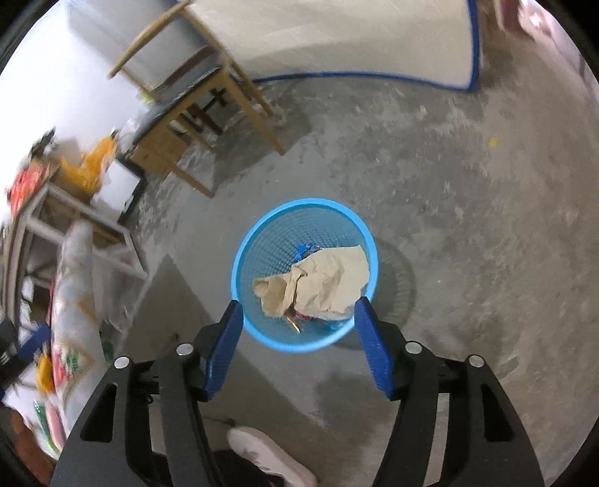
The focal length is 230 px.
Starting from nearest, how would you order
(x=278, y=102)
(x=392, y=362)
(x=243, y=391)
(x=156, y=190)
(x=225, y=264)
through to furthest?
(x=392, y=362) < (x=243, y=391) < (x=225, y=264) < (x=278, y=102) < (x=156, y=190)

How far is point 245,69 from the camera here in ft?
3.690

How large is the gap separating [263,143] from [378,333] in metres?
0.940

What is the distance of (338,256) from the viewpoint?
16.40 inches

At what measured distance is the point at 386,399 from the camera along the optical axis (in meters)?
0.392

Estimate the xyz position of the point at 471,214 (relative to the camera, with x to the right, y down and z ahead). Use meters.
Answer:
(0.426, -0.081, 0.438)

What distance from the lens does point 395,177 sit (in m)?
0.565

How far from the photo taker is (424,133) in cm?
56.8

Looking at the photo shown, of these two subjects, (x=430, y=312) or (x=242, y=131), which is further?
(x=242, y=131)

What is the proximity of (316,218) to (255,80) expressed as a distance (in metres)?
1.304

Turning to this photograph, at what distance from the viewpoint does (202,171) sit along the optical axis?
1.026 meters

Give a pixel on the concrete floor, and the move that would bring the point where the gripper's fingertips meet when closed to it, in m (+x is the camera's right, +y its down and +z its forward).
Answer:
(468, 225), offset (0.408, -0.089, 0.305)

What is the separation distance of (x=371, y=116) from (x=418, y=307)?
0.640 meters

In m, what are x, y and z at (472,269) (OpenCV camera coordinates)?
(0.390, 0.049, 0.401)

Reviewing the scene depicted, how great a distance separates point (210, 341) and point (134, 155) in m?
1.428

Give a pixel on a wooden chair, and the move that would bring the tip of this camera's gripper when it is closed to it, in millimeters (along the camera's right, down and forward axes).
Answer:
(195,112), offset (-525, -733, 833)

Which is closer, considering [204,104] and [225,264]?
[225,264]

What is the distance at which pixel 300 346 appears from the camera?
0.304 metres

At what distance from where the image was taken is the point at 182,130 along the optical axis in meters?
1.217
